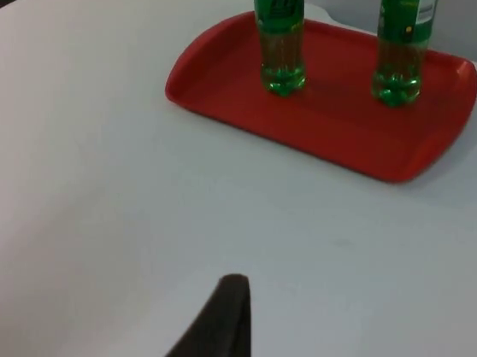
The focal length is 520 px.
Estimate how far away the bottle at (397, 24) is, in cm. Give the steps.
Actual size ≈ 5.9 cm
Opposite edges: (378, 22), (432, 28)
Size in pixels = √((432 − 378)² + (28 − 22)²) = 54 px
Distance = focal length × actual size / size in pixels = 520 × 5.9 / 54 = 56.8 cm
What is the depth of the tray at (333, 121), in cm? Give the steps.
Actual size ≈ 37.9 cm
Opposite edges: (181, 56), (461, 129)
Size in pixels = √((461 − 181)² + (129 − 56)²) = 289 px
Distance = focal length × actual size / size in pixels = 520 × 37.9 / 289 = 68.2 cm
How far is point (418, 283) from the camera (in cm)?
48.1
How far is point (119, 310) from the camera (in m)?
0.479
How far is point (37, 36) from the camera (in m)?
0.833
